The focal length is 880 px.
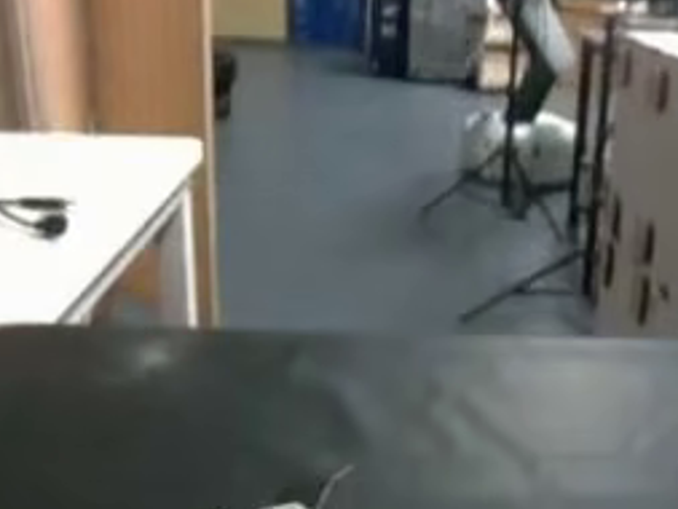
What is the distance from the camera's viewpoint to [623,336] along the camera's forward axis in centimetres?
183.7

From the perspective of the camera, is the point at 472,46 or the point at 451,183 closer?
the point at 451,183

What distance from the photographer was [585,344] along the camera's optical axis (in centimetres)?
59.9

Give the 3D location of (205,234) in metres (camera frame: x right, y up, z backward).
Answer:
(-0.297, 0.045, -2.110)

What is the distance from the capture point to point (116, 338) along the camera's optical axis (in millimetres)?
621

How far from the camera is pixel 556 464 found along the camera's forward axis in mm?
466

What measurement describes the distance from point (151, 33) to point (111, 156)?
1062 millimetres

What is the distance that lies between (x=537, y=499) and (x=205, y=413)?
200 millimetres

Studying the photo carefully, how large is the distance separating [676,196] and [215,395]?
1.173 meters

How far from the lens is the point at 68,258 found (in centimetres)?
79.5

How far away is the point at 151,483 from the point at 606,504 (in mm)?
232

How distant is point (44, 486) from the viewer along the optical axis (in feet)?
1.535

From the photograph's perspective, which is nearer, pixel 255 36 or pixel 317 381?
pixel 317 381

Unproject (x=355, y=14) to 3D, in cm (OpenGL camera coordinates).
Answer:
(15.2, 188.5, -705.3)

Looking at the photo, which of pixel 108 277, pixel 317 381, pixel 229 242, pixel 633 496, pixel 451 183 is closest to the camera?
pixel 633 496

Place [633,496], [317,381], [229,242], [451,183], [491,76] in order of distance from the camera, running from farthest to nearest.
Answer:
[491,76] > [451,183] > [229,242] > [317,381] > [633,496]

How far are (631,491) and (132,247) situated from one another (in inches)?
23.68

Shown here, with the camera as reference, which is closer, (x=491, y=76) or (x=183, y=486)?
(x=183, y=486)

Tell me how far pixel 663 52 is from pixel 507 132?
1935mm

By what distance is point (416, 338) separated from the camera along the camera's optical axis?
2.007ft

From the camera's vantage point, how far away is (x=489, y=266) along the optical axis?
115.12 inches

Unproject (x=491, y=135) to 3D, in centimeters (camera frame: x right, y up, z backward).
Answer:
(68.4, 52.8, -386.4)

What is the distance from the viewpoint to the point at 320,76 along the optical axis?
20.640 ft
